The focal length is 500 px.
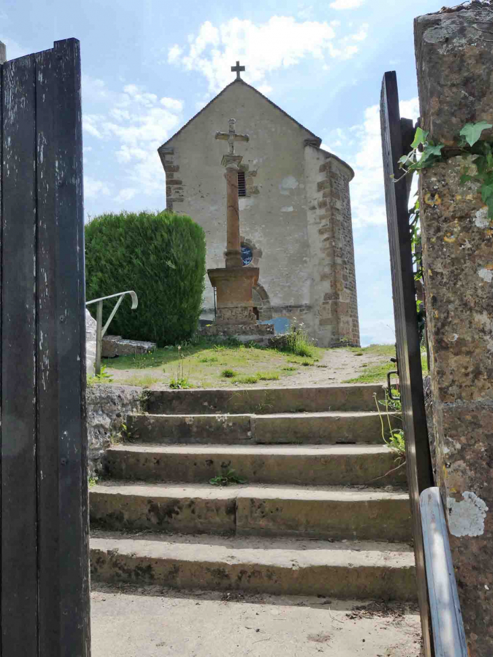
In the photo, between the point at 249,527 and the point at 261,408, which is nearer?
the point at 249,527

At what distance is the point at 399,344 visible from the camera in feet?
6.84

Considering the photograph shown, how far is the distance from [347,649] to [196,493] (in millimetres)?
1432

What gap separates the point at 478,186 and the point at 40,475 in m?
1.80

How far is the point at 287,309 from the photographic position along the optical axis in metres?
14.9

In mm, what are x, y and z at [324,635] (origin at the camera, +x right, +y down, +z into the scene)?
(364, 1433, 2316)

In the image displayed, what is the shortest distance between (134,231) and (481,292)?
916 centimetres

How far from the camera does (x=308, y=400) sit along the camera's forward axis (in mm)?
4418

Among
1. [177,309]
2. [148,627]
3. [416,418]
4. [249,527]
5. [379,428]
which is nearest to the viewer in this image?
[416,418]

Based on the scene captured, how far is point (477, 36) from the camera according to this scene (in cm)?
146

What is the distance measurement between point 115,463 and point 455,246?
10.4 ft

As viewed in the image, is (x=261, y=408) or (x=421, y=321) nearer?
(x=421, y=321)

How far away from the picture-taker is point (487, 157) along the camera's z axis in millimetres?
1441

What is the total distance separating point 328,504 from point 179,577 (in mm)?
978

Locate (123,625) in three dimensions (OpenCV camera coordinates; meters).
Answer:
(-0.61, 1.48, 2.47)

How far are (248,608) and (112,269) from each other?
8.11 m

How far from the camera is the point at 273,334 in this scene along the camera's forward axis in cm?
956

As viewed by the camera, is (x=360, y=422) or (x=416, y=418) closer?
(x=416, y=418)

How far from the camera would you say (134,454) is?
3.84 m

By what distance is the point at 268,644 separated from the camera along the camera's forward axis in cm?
227

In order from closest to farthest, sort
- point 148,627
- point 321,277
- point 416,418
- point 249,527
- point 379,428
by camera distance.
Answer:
point 416,418, point 148,627, point 249,527, point 379,428, point 321,277

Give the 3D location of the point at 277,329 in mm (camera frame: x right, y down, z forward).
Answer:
(941, 20, 14883)

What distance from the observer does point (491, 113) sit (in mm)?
1447
